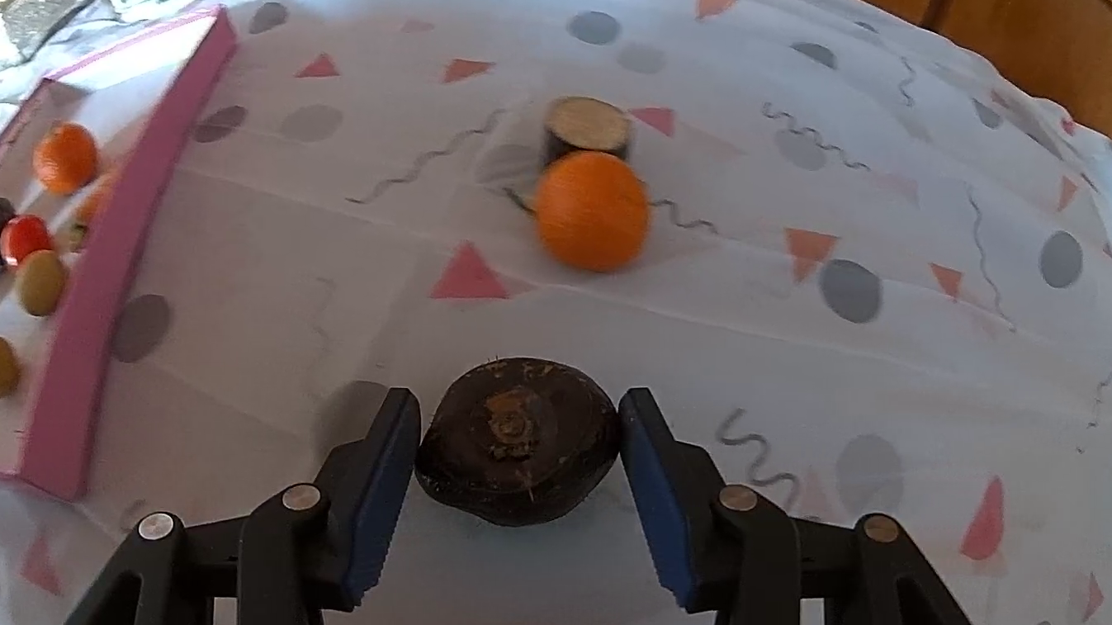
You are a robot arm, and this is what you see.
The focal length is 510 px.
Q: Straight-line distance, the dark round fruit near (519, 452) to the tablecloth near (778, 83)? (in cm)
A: 25.8 cm.
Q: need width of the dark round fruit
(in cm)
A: 4.2 cm.
